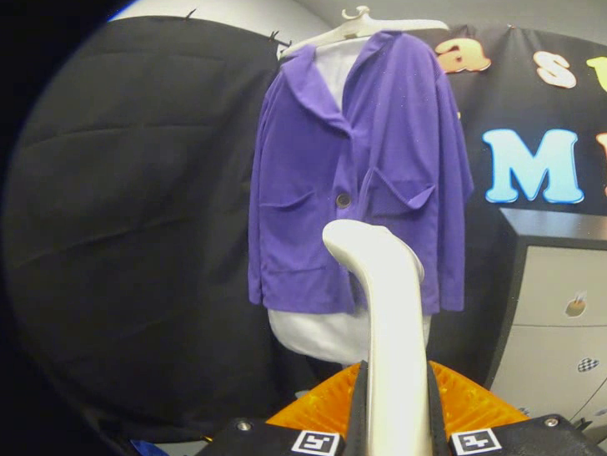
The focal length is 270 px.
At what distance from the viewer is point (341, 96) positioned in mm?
436

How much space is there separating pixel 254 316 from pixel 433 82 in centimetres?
106.9

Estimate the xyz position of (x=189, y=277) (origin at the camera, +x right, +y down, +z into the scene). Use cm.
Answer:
(-42.6, 18.7, 92.0)

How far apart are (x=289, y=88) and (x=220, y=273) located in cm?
78.8

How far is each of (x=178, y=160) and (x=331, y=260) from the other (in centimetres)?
75.4

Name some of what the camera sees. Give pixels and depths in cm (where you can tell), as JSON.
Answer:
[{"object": "steamer", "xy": [390, 336], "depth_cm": 11.5}, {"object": "purple jacket", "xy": [362, 178], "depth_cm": 39.2}, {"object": "pale hanger", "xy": [362, 26]}, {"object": "grey cabinet", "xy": [604, 311], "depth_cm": 19.4}, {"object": "white shirt", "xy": [341, 332], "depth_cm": 45.5}]

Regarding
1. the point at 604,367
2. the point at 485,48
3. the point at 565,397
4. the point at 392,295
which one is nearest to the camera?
the point at 392,295

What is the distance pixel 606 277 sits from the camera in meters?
0.192

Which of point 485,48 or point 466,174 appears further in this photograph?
point 485,48

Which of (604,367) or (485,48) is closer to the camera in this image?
(604,367)

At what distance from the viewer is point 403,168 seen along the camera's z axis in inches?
14.66

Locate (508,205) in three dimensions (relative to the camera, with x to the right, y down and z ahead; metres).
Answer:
(0.652, -0.098, 0.705)

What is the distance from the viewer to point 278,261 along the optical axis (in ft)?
1.614

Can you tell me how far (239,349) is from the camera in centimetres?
100.4

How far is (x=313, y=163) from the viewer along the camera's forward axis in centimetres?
44.8

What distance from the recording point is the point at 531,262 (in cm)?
26.7

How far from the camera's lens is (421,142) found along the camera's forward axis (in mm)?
362

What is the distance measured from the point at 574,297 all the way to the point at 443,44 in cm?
118.7
